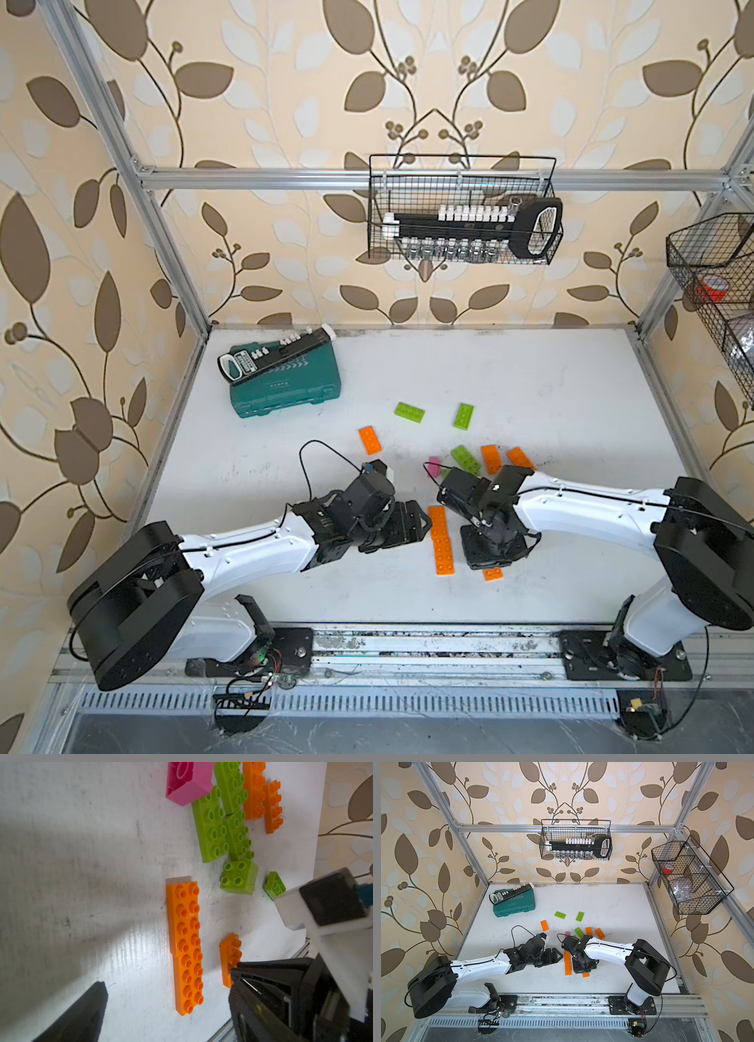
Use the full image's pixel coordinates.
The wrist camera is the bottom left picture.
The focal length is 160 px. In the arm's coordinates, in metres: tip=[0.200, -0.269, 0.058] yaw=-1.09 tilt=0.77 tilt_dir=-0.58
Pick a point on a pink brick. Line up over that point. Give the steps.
Pink brick: at (187, 783)
Going straight down, the gripper lands at: (134, 963)
Error right in the picture ≈ 0.030 m
Error up in the picture ≈ 0.125 m
Picture right, in the arm's axes = (cos(yaw), sin(yaw)) = (cos(-1.09), sin(-1.09)) = (0.462, -0.887)
Picture up, in the arm's axes = (-sin(yaw), cos(yaw)) = (0.887, 0.462)
Move = error right × picture right + error up × picture up = 0.030 × (0.462, -0.887) + 0.125 × (0.887, 0.462) = (0.125, 0.031) m
Target = tip + move = (0.200, -0.269) + (0.125, 0.031) = (0.325, -0.238) m
Length of the move = √(0.125² + 0.031²) = 0.129 m
Lined up to begin with (within 0.02 m)? 0.129 ≥ 0.02, so no
